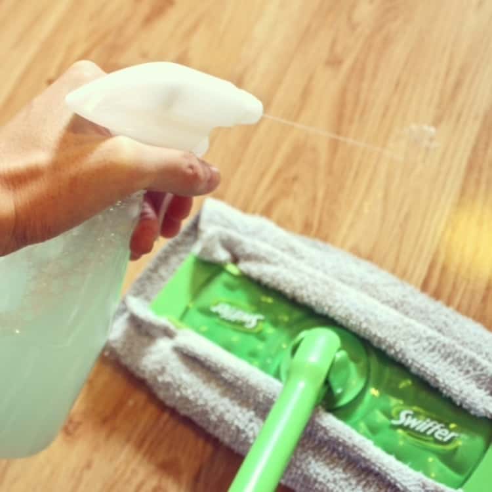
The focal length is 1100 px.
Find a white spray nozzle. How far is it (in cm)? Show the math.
Position in the image: (164, 105)
Edges: (66, 99), (261, 111)
Apparent size = √((261 − 66)² + (111 − 99)²) = 195 px
Real size ≈ 10.3 cm
Distance = focal length × real size / apparent size = 1100 × 10.3 / 195 = 58.1 cm
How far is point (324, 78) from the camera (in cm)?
82.8
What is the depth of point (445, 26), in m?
0.823
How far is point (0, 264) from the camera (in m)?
0.640
